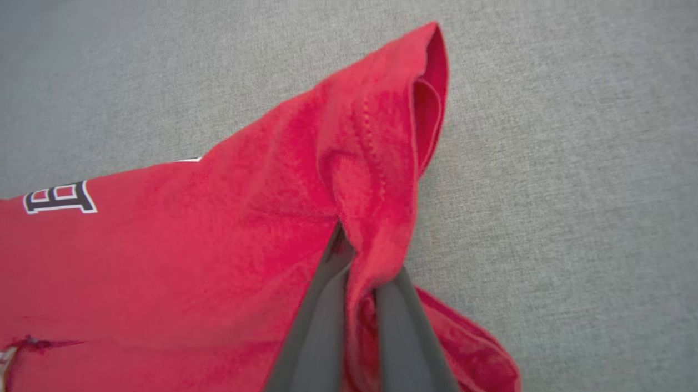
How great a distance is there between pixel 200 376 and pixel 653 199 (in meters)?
0.24

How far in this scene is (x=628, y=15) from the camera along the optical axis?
14.4 centimetres

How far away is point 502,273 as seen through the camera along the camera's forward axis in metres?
0.13

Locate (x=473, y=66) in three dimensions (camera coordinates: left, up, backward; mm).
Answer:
(-70, 73, -151)

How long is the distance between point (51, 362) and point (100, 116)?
17.2cm

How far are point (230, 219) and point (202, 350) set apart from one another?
0.230 ft

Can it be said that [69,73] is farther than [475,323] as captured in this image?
Yes

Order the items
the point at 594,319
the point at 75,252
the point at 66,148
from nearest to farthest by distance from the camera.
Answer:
the point at 594,319, the point at 75,252, the point at 66,148

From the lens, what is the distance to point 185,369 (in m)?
0.14

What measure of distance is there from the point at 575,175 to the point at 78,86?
360 millimetres

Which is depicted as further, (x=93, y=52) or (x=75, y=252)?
(x=93, y=52)

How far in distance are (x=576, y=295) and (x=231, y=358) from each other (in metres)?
0.17

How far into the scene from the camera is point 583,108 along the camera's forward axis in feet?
0.45

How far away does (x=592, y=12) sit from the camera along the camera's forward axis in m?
0.15

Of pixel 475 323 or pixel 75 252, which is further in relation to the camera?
pixel 75 252

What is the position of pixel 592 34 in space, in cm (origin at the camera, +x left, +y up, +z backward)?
(-13.6, 9.1, -14.5)

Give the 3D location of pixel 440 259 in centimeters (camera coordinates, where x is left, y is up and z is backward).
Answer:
(-4.5, -3.1, -13.2)

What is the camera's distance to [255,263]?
0.14m

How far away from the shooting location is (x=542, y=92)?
141mm

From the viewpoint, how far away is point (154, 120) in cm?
18.7

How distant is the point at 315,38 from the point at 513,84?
0.408 feet

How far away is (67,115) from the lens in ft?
0.69

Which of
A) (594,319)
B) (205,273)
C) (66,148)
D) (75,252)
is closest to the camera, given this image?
(594,319)
